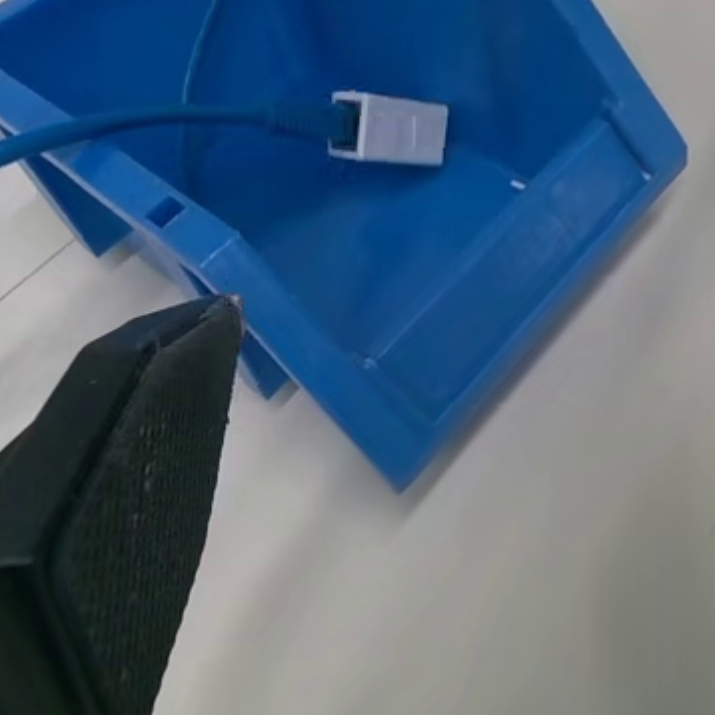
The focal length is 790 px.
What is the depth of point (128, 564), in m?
0.07
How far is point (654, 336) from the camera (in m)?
0.21
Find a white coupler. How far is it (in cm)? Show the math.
Pixel: (390, 126)
Opposite edges: (384, 161), (391, 96)
Apparent size = sqrt((391 - 384)^2 + (161 - 96)^2) = 65 px
True size ≈ 2.0 cm
Distance = focal length * true size / apparent size = 790 * 2.0 / 65 = 24.3 cm
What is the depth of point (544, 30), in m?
0.20
